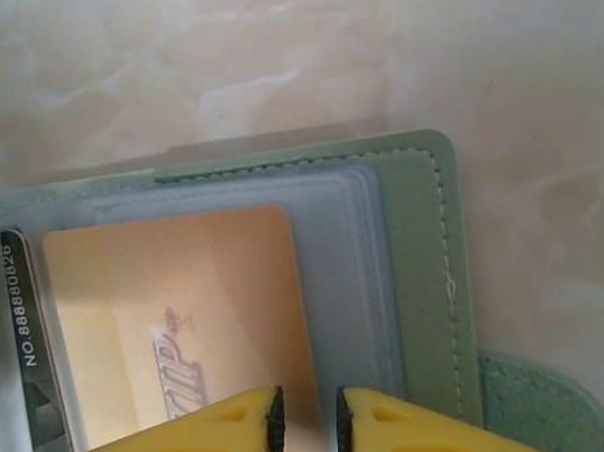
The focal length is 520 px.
- Could you check which is nearer to the camera, the spot at pixel <574, 8> or the spot at pixel <202, 123>?
- the spot at pixel <574, 8>
- I want to know how far the spot at pixel <189, 4> is from the spot at pixel <257, 97>. Report lengths in centimetres.
- ~2.3 centimeters
- Depth estimate for the spot at pixel <189, 4>, please. Report lengths in centimetres.
- ~9.9 centimeters
- Give an estimate of the distance between the spot at pixel <202, 123> and the spot at pixel <489, 31>. Report lengths in centimetres.
- ~5.6 centimeters
